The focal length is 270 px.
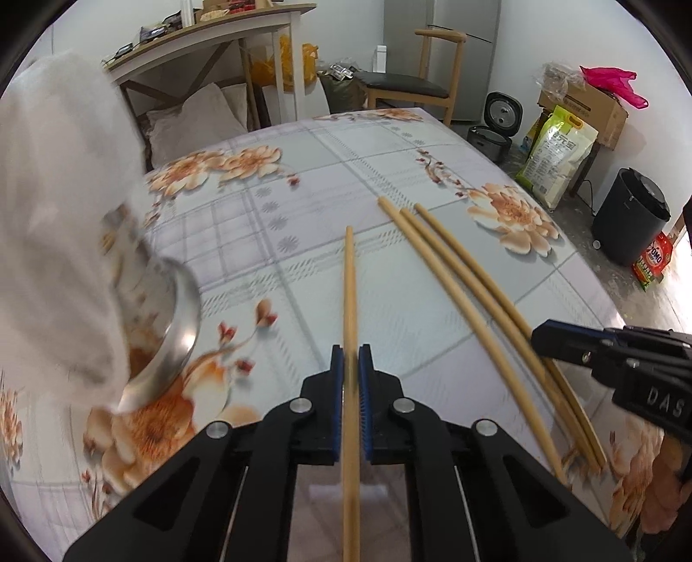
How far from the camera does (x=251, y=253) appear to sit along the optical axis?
172 mm

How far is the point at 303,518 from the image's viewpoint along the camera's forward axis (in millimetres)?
85

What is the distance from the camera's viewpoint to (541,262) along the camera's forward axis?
0.172m

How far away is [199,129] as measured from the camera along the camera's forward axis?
36.47 inches

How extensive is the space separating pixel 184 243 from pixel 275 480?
0.190 metres

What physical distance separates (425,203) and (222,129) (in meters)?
1.256

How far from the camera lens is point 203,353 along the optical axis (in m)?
0.131

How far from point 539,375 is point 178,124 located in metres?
1.362

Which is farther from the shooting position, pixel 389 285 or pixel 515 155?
pixel 515 155

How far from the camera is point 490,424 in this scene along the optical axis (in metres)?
0.065

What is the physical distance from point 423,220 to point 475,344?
10.4 centimetres

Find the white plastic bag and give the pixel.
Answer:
[60,194]

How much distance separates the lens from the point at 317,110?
134.2 cm

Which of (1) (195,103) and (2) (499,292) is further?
(1) (195,103)

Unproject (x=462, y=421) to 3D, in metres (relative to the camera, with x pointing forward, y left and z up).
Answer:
(0.111, -0.057, -0.064)

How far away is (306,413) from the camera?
0.077 m

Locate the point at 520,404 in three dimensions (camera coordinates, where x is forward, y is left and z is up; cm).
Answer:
(11.1, -9.4, -6.1)

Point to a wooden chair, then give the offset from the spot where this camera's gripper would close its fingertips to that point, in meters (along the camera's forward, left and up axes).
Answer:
(415, 81), offset (0.706, -0.293, 0.920)

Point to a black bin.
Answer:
(631, 215)

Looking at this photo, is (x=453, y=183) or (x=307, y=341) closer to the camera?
(x=307, y=341)
